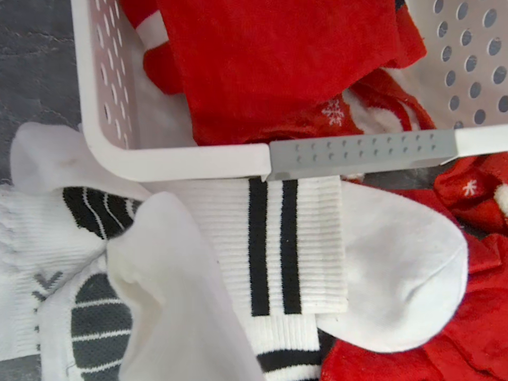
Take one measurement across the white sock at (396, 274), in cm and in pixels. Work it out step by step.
True span: about 7.6 cm
Opposite edges: (382, 351), (410, 200)
Span in pixels = sqrt((410 - 382)^2 + (351 - 200)^2) = 154 px
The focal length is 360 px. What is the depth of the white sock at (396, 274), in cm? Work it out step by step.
Distance from the camera = focal length * true span / span in pixels = 360 * 7.6 / 154 = 17.8 cm
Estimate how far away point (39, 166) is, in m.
0.141
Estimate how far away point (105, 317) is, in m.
0.180
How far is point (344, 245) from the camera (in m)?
0.191
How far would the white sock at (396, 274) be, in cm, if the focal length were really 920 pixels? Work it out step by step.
Distance from the camera = focal length * true span / span in pixels = 920 * 7.6 / 154 = 45.4 cm
